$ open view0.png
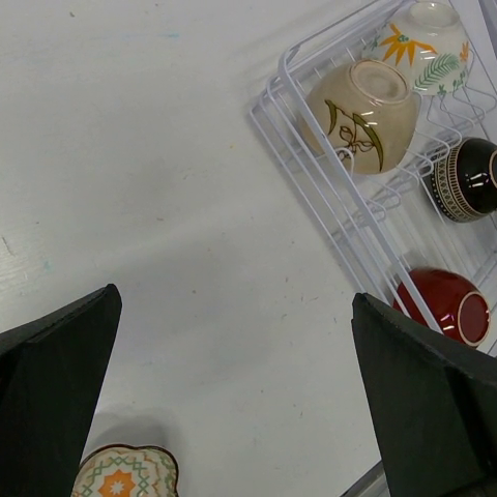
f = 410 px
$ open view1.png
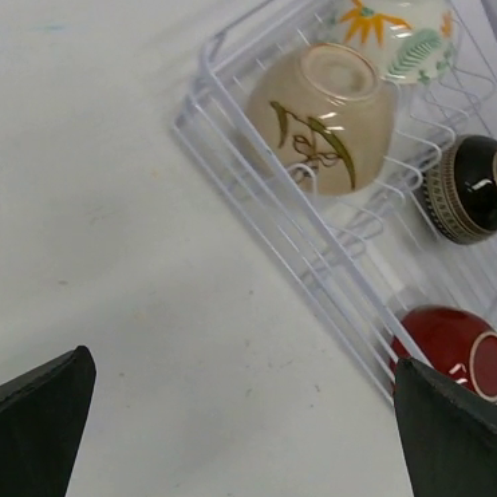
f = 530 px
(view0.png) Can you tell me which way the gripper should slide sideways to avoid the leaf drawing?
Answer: left
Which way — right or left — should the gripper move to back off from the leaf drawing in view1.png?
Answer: left
